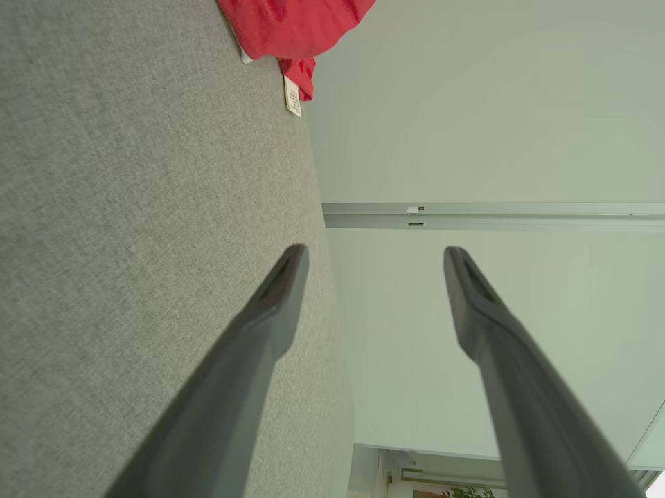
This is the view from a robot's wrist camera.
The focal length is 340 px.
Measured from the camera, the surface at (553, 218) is sixty-eight centimetres away.
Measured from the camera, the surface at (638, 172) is fifty-nine centimetres away.
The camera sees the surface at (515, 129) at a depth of sixty centimetres.
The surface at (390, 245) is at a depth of eighty-two centimetres.
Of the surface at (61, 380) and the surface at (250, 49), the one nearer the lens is the surface at (61, 380).
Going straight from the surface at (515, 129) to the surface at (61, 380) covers seventy-one centimetres.
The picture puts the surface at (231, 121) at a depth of twenty-two centimetres.
